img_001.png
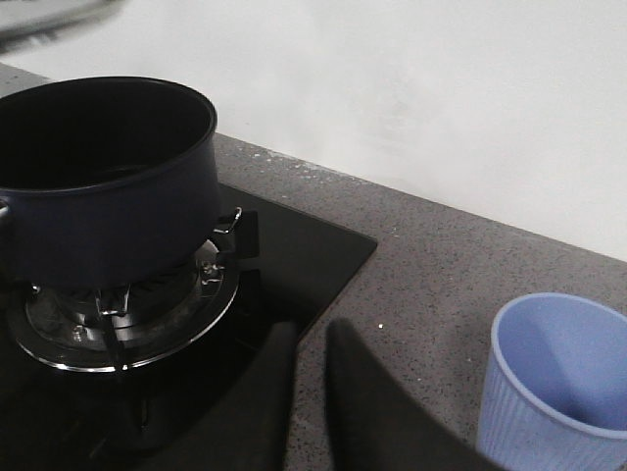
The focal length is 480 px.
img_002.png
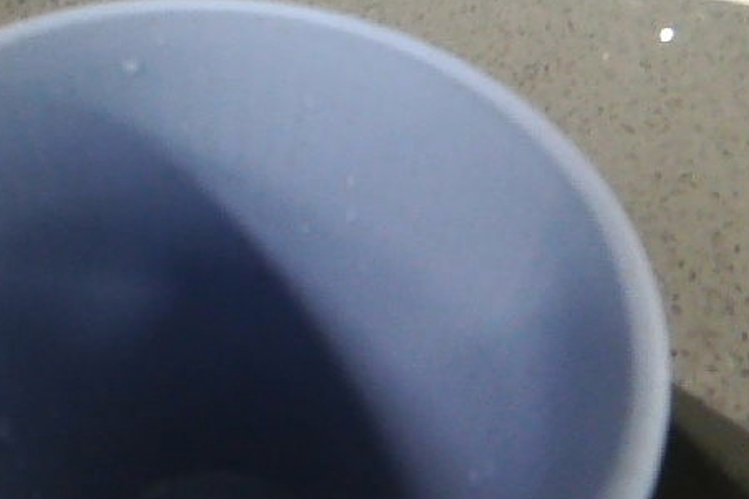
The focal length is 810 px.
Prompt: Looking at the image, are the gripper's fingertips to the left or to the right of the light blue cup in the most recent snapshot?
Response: Right.

